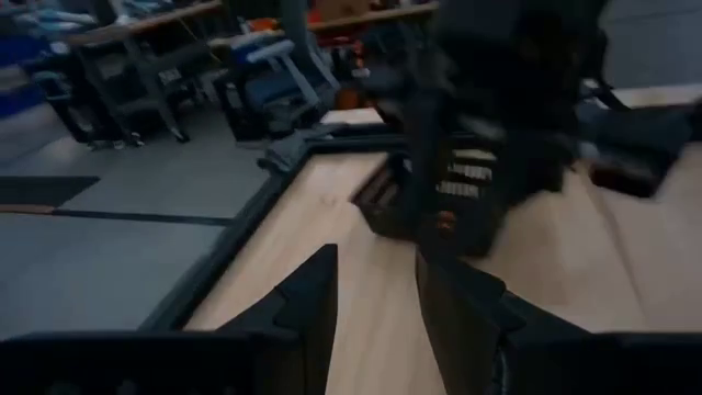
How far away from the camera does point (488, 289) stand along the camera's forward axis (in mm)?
75

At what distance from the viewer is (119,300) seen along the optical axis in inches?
64.88

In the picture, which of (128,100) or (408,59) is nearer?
(408,59)

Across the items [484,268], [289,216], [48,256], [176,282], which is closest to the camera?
[484,268]

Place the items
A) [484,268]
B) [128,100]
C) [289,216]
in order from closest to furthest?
[484,268]
[289,216]
[128,100]

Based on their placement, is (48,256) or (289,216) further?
(48,256)

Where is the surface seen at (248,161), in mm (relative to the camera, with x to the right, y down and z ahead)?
(-778, -288, 2635)

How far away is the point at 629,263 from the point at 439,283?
1.016ft

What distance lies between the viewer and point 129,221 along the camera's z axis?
2235mm

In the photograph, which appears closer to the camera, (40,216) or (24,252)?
(24,252)

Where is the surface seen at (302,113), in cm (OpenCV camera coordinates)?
(-33.0, -56.2, 229.5)

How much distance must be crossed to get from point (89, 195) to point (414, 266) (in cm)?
309.7

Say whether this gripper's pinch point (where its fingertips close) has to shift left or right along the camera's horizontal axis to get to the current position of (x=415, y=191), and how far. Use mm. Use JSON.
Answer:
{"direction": "right", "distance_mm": 28}

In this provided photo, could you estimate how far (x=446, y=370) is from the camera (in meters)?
0.084

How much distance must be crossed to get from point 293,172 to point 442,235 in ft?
0.901

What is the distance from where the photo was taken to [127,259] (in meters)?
1.902

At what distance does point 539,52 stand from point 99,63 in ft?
12.452

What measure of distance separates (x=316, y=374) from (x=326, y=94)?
219.4 cm

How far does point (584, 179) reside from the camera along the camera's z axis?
40.9 cm

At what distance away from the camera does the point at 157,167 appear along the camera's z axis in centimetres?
288.3

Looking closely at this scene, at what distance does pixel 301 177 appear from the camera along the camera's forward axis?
21.64 inches

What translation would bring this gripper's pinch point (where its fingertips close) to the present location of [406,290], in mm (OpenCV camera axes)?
(39, 64, 219)

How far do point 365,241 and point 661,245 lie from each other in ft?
0.899

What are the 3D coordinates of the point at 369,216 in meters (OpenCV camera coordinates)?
(0.017, 0.017, 0.375)

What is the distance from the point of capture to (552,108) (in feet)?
0.628

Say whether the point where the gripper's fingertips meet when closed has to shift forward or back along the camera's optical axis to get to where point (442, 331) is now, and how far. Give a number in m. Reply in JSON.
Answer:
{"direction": "back", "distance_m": 0.025}

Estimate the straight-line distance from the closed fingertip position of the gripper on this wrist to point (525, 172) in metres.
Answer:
0.116
